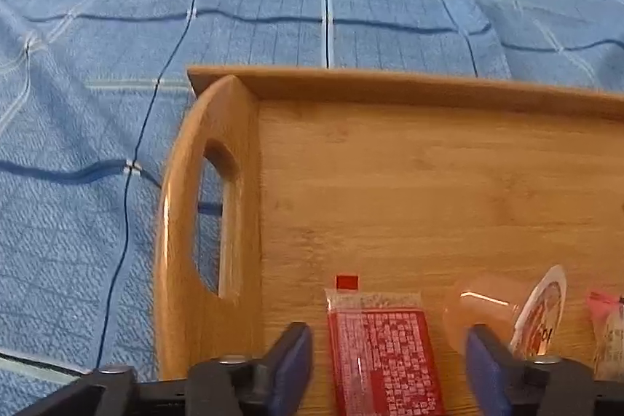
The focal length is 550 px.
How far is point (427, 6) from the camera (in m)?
0.466
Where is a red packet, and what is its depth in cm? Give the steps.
Position in the image: (386, 364)
Edge pixels: (334, 382), (437, 372)
Apparent span = sqrt((437 - 334)^2 + (382 - 372)^2) = 103 px
Physical span: about 3.4 cm
Depth = focal length * physical span / apparent span = 550 * 3.4 / 103 = 18.2 cm
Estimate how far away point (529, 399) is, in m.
0.093
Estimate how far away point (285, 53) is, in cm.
36.3
